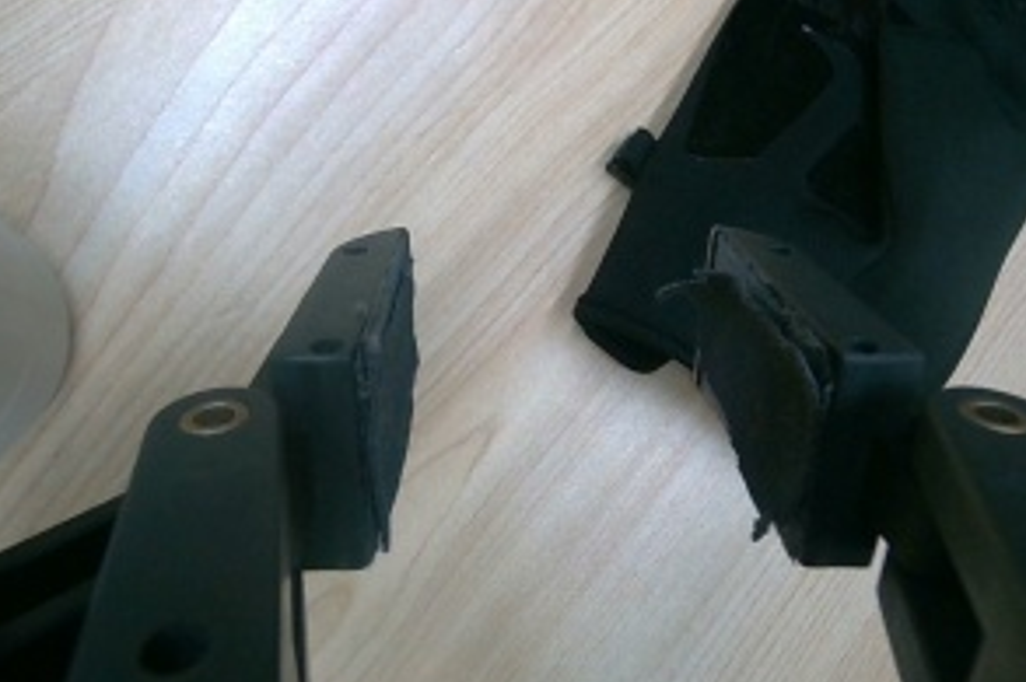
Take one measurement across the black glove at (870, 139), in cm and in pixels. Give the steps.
Actual size ≈ 9.1 cm
Edges: (708, 53), (1020, 218)
Size in the image = √((1020 - 708)² + (218 - 53)²) = 353 px
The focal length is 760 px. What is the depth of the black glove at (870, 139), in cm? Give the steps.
Distance from the camera = focal length × actual size / size in the image = 760 × 9.1 / 353 = 19.6 cm
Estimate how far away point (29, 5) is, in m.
0.18
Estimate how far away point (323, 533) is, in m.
0.09
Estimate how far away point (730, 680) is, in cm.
18.2
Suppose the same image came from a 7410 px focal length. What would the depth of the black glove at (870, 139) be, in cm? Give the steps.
Distance from the camera = focal length × actual size / size in the image = 7410 × 9.1 / 353 = 191.0 cm
